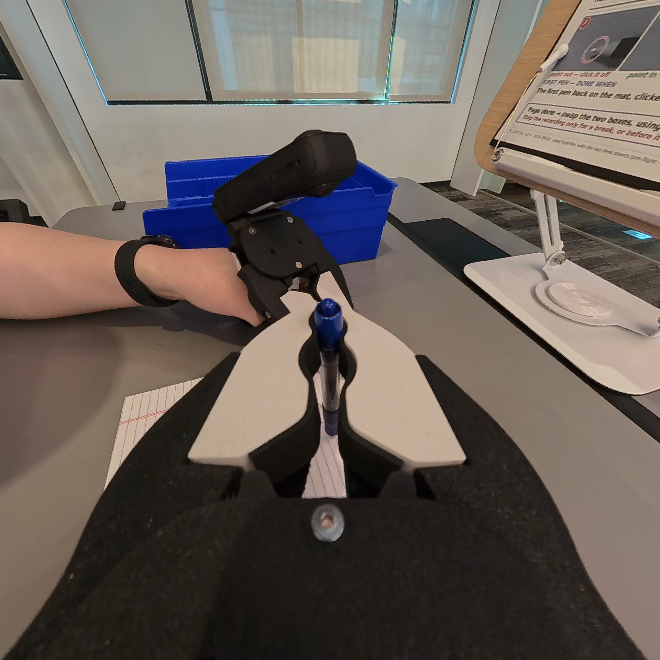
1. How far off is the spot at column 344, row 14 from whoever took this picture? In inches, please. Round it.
It's 84 in away.
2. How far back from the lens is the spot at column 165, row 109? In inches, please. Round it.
I'd estimate 82 in.
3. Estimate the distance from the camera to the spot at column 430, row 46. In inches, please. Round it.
96 in or so.
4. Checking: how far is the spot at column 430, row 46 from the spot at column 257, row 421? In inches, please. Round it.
Estimated: 140 in.
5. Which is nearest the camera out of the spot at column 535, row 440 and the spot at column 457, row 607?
The spot at column 457, row 607 is nearer the lens.
